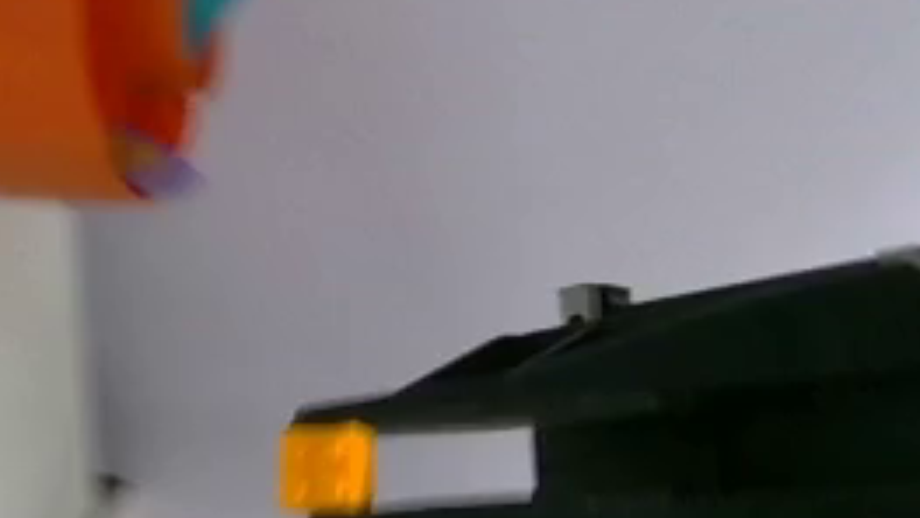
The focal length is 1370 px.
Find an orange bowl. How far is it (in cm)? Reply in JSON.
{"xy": [12, 15], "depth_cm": 50.3}
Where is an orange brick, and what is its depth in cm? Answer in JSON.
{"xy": [327, 470], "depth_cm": 25.5}
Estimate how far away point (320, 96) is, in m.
0.77
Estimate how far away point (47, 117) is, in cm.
51.8
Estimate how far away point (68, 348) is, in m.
0.76
